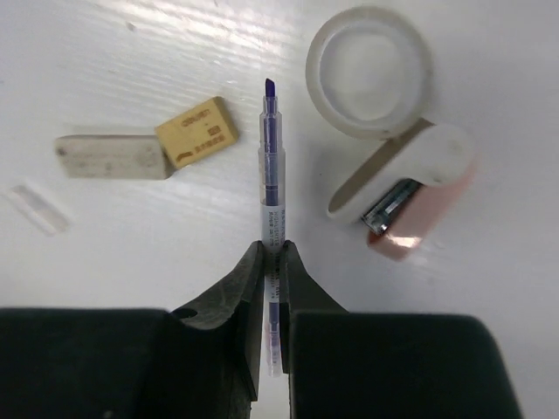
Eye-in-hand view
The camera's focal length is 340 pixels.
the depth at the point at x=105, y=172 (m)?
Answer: 0.167
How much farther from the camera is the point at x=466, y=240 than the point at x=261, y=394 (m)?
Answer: 0.080
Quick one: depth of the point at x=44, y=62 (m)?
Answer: 0.159
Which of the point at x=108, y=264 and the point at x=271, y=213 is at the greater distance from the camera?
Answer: point at x=108, y=264
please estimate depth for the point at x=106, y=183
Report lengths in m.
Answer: 0.181
